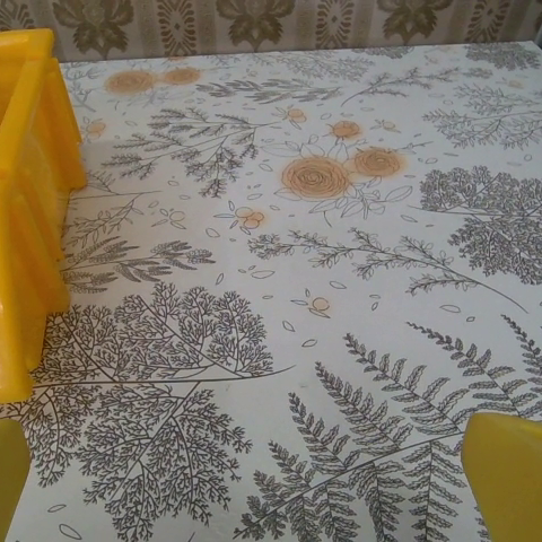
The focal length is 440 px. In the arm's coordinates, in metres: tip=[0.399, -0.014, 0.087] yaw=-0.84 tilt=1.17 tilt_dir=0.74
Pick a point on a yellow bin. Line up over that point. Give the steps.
Yellow bin: at (17, 203)
Spot straight below the gripper: (252, 522)
Gap right in the picture ≈ -0.075 m
Gap up in the picture ≈ 0.082 m
Picture right, in the arm's axes = (cos(yaw), sin(yaw)) = (cos(-0.84), sin(-0.84)) = (0.667, -0.745)
Picture up, in the arm's axes = (-sin(yaw), cos(yaw)) = (0.745, 0.667)
Move = gap right * picture right + gap up * picture up = -0.075 * (0.667, -0.745) + 0.082 * (0.745, 0.667) = (0.011, 0.111) m
Goal = tip + move = (0.399, -0.014) + (0.011, 0.111) = (0.410, 0.097) m
Distance to move = sqrt(0.011^2 + 0.111^2) = 0.112 m
Already lined up (within 0.02 m)? 0.112 >= 0.02, so no
